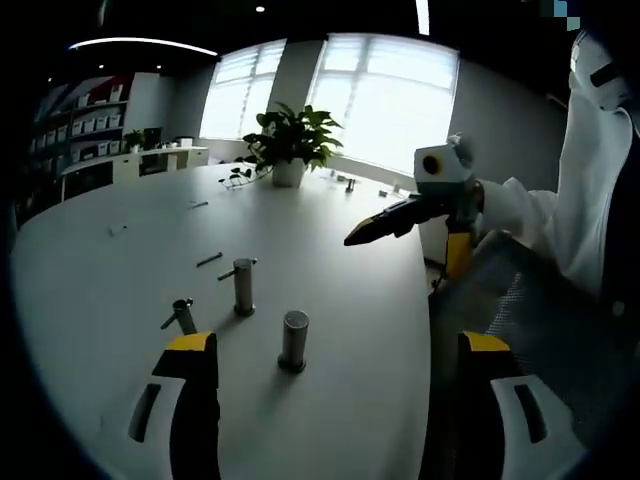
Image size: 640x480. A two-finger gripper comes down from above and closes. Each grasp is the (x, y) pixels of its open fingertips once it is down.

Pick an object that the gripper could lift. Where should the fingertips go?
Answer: [[212, 295], [261, 280]]

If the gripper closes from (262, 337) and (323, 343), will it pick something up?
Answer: Yes

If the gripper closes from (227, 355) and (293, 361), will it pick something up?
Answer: No

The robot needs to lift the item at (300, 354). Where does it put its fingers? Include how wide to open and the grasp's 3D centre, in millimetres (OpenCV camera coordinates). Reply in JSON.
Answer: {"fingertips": [[274, 336], [313, 348]], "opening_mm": 34, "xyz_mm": [-34, 83, 163]}

